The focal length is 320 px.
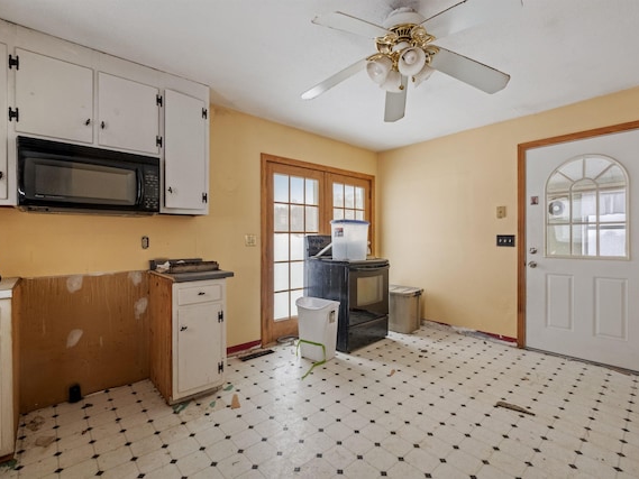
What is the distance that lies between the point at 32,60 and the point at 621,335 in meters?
4.80

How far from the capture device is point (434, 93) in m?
2.79

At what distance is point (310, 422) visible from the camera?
2.04 metres

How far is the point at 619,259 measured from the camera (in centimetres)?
284

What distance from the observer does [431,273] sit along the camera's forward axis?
13.6 ft

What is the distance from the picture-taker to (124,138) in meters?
2.25

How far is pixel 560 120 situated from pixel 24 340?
4733mm

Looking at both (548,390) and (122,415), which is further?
(548,390)

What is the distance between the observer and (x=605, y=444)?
72.8 inches

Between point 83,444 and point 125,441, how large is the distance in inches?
8.5

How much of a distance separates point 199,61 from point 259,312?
2.31 meters

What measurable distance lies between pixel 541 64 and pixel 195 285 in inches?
115

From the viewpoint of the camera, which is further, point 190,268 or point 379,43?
point 190,268

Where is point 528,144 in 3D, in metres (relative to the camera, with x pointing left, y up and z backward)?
(-2.11, 0.96, -3.32)

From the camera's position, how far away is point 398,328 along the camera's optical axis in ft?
12.9

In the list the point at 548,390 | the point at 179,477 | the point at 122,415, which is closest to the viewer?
the point at 179,477

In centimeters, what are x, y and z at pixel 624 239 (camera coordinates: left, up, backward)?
(-260, 0, -281)

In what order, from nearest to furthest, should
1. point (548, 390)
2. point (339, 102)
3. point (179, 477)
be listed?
point (179, 477) < point (548, 390) < point (339, 102)

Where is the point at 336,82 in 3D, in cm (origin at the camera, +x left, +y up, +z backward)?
(-10, 92, -190)

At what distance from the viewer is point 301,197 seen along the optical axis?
382cm

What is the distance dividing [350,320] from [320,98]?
2117mm

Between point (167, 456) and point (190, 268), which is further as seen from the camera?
point (190, 268)

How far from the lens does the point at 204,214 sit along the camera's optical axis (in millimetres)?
2693
